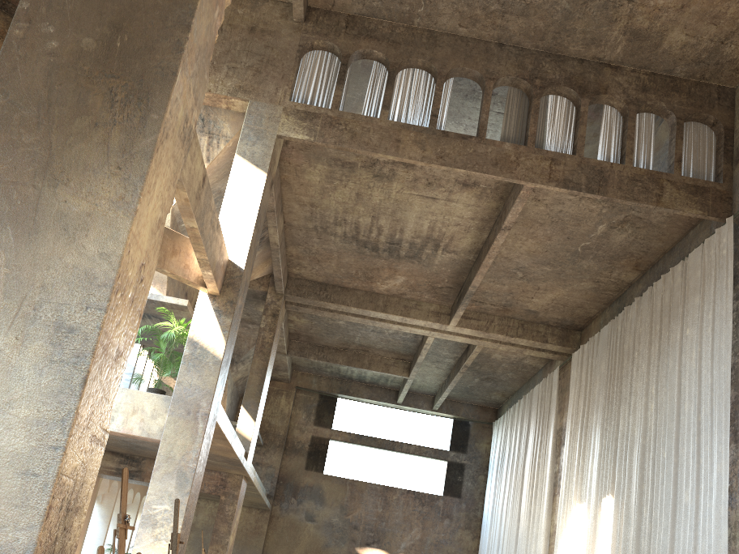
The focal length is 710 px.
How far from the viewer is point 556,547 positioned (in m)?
17.0

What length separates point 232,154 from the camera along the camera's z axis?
539 inches

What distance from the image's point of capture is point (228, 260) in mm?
11526

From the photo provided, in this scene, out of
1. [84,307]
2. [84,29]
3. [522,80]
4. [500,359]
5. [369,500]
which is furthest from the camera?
[369,500]

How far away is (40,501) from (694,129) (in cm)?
1339

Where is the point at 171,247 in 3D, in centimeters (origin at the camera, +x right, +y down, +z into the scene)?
(-300, -44, 1090)

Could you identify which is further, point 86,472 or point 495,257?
point 495,257

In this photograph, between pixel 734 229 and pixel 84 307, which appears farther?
pixel 734 229

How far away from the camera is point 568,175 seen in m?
12.7

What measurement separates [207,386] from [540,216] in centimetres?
765

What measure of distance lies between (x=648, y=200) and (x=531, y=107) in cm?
263

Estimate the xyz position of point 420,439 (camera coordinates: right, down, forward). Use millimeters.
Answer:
(4093, 12840, 55416)

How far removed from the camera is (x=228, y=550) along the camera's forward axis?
1679 centimetres

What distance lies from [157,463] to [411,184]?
24.0 feet

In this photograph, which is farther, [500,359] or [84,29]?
[500,359]

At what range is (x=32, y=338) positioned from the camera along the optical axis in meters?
3.85

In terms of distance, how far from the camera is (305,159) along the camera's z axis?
46.6 feet

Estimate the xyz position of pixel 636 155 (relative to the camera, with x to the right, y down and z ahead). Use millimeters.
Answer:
(4867, -2190, 13474)

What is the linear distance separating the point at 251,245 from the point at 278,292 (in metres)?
7.50

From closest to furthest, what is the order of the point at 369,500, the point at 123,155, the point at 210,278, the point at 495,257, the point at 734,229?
the point at 123,155 → the point at 210,278 → the point at 734,229 → the point at 495,257 → the point at 369,500

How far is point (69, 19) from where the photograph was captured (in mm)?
4706

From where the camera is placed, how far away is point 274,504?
26.0 meters

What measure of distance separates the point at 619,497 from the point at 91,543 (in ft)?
48.9
